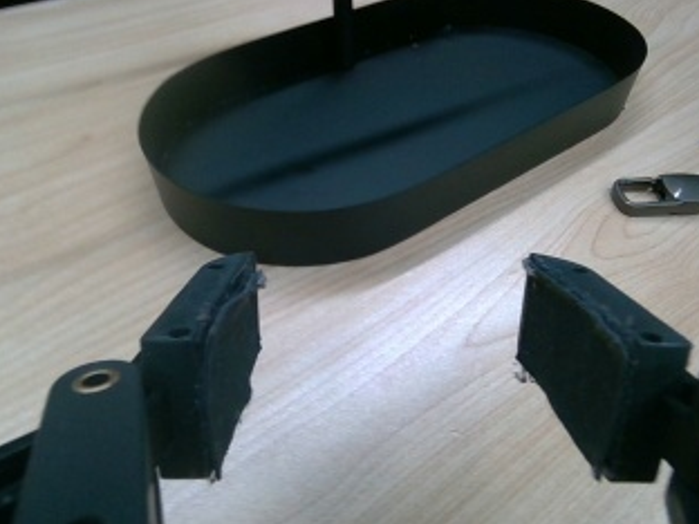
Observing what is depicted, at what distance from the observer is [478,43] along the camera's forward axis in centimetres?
33.7

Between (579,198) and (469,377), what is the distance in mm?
115

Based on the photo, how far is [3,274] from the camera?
198mm

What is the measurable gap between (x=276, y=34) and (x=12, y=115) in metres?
0.162

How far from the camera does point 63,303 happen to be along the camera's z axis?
0.188 m

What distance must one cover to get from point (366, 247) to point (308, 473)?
0.091 meters

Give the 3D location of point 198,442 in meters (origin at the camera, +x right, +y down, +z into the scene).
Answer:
(-0.023, 0.028, 0.075)

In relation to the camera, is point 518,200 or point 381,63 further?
point 381,63

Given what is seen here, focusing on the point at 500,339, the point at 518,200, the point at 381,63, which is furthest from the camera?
the point at 381,63

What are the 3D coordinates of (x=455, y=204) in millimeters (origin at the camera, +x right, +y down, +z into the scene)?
(48, -26, 219)

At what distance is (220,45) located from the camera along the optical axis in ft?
1.132

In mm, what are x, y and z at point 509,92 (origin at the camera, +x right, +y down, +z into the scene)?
(97, -102, 293)

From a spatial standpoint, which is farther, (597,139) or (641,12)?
(641,12)

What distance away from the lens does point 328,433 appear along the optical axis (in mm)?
154

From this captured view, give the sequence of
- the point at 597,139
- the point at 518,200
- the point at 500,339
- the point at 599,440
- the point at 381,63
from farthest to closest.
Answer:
1. the point at 381,63
2. the point at 597,139
3. the point at 518,200
4. the point at 500,339
5. the point at 599,440

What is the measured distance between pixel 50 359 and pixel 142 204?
8.3 centimetres

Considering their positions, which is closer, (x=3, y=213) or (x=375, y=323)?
(x=375, y=323)

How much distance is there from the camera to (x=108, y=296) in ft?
0.625

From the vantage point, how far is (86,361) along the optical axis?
17.1cm

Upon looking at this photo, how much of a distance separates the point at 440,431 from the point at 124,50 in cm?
33.4

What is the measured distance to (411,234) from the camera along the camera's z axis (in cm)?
21.0

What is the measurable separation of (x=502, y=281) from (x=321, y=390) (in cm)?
8.6

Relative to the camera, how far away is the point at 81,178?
0.241m
